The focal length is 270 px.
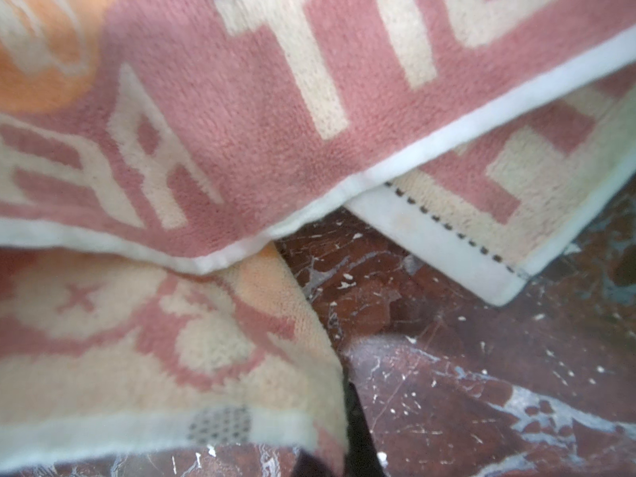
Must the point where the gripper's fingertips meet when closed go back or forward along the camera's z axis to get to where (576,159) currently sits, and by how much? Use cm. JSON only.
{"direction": "back", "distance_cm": 1.9}

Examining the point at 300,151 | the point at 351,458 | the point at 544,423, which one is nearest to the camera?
the point at 351,458

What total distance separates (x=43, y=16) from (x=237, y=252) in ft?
0.287

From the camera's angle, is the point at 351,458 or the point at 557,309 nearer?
the point at 351,458

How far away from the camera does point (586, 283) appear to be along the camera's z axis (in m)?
0.084

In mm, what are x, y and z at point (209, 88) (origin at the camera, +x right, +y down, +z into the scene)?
(-30, -39, 77)

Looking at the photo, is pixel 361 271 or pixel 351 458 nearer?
pixel 351 458

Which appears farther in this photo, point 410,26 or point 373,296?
point 373,296

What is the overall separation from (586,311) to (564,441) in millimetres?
57

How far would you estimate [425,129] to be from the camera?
0.251 feet

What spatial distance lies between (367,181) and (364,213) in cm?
1.3

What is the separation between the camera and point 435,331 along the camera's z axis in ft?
0.337

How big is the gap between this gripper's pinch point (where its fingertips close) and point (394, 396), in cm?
4.0

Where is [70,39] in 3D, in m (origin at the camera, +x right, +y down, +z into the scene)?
(-0.073, -0.055, 0.084)

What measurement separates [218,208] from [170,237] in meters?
0.018

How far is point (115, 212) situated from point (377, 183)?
0.082 metres

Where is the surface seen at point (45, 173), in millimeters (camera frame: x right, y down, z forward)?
(-80, -18, 85)

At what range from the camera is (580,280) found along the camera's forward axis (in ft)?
0.278

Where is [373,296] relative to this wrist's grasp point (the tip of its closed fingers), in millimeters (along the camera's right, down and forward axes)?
(18, -29, 11)

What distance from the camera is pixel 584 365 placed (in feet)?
0.303

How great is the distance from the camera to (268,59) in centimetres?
7.6

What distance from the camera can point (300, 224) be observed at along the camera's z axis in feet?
0.288

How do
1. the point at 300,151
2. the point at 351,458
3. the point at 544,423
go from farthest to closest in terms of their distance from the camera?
the point at 544,423
the point at 300,151
the point at 351,458

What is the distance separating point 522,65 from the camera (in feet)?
0.212

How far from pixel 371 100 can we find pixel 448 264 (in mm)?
57

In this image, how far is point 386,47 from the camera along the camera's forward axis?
73 millimetres

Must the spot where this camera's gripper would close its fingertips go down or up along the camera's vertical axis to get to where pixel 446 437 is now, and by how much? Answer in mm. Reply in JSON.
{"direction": "down", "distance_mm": 33}
